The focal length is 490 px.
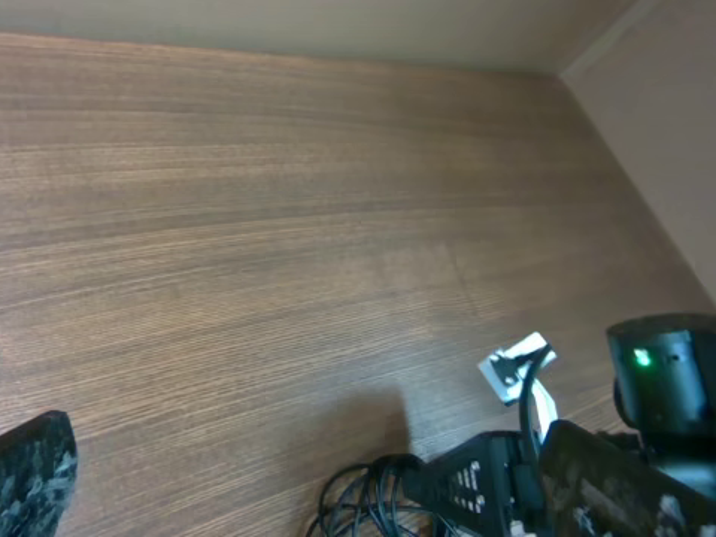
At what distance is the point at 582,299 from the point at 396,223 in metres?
0.275

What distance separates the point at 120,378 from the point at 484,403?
0.337 meters

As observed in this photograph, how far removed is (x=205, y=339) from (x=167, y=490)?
11.4cm

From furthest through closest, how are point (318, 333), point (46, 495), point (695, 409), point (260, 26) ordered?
point (260, 26) → point (318, 333) → point (695, 409) → point (46, 495)

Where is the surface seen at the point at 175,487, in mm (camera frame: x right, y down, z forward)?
(-127, 152, 324)

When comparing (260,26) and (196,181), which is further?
(260,26)

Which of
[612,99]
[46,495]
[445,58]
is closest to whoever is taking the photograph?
[46,495]

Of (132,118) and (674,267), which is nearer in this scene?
(132,118)

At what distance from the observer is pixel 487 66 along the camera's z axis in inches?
31.95

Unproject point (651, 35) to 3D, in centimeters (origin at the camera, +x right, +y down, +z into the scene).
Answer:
(46.5, -37.3, 81.1)

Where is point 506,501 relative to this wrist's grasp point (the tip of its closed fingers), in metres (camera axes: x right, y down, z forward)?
(0.102, 0.112, 0.215)

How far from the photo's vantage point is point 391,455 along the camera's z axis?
0.411 meters

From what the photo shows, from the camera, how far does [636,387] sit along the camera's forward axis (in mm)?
301

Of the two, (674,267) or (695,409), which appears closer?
(695,409)

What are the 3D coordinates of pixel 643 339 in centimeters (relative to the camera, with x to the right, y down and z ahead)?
(16.8, 4.2, 30.1)

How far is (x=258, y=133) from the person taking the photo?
0.511 m

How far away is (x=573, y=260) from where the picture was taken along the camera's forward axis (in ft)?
2.208

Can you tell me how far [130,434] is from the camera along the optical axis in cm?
32.5

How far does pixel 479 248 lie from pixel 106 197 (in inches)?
16.19

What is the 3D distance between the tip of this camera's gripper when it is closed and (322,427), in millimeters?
318

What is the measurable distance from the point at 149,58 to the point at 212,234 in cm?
21.6

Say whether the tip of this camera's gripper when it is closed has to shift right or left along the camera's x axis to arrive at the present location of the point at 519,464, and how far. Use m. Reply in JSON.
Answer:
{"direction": "right", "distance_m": 0.114}

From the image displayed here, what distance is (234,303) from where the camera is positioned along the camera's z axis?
40.9 cm

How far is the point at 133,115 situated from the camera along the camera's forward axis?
44.6 cm

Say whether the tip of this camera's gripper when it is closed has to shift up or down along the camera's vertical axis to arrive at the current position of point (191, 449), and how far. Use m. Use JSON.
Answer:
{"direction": "down", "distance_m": 0.098}

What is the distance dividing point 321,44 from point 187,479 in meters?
0.531

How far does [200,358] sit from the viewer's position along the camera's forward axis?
14.69 inches
